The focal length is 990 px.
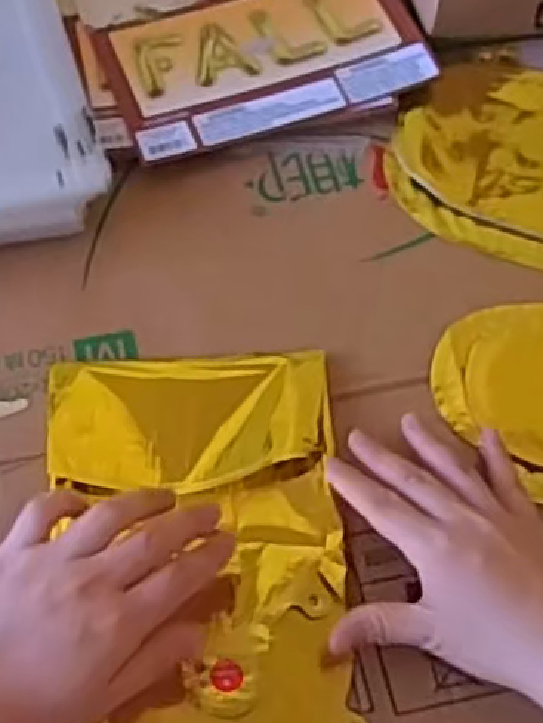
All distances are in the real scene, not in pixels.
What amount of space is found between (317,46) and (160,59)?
9.8cm

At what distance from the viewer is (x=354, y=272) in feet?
1.889

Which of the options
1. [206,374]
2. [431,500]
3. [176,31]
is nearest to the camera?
[431,500]

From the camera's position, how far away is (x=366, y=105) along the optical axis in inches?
24.55

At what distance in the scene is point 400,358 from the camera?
1.798 ft

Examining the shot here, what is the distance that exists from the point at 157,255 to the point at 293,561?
19.9 centimetres

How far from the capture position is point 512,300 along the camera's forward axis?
22.45 inches

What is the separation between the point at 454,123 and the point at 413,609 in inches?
12.19

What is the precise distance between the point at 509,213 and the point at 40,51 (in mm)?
301

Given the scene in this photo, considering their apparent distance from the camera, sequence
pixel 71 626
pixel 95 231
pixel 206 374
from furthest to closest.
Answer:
1. pixel 95 231
2. pixel 206 374
3. pixel 71 626

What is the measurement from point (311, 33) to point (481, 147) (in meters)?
0.132

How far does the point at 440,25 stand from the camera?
64.4 centimetres

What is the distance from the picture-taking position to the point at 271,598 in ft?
1.570

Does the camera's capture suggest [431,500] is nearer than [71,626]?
No

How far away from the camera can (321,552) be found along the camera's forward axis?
1.614 feet

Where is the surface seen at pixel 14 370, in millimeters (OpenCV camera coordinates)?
(-141, 5, 532)

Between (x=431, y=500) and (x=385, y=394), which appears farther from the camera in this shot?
(x=385, y=394)

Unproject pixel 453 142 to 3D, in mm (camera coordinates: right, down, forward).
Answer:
(106, -129, 617)

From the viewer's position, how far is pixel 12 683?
0.384m

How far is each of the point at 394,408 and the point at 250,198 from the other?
0.159 meters

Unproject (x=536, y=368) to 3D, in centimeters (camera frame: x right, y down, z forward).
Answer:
(14.0, 0.5, 54.7)

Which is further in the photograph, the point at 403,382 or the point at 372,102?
the point at 372,102

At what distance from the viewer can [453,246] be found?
1.910ft
